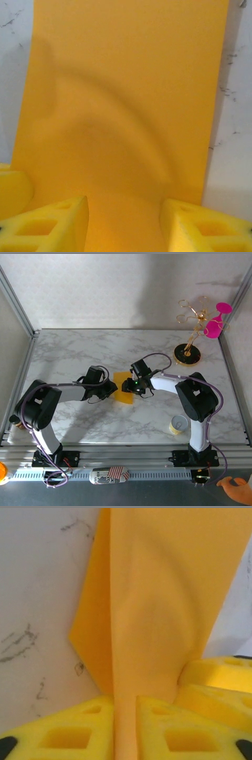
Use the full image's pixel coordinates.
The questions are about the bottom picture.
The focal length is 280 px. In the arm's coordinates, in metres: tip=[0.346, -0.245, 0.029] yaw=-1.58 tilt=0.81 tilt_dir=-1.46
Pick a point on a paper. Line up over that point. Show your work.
Paper: at (176, 558)
Where the gripper would land: (93, 686)
Gap right in the picture ≈ 0.043 m
Gap up in the picture ≈ 0.042 m
Picture right, in the arm's axes = (cos(yaw), sin(yaw)) = (cos(-1.58), sin(-1.58)) = (-0.009, -1.000)
Picture up, in the arm's axes = (-sin(yaw), cos(yaw)) = (1.000, -0.009)
Move = gap right × picture right + gap up × picture up = 0.043 × (-0.009, -1.000) + 0.042 × (1.000, -0.009) = (0.042, -0.043) m
Goal = tip + move = (0.346, -0.245) + (0.042, -0.043) = (0.388, -0.288) m
Length of the move = √(0.042² + (-0.043)²) = 0.060 m
Lined up before the move (within 0.02 m)? 0.060 ≥ 0.02, so no
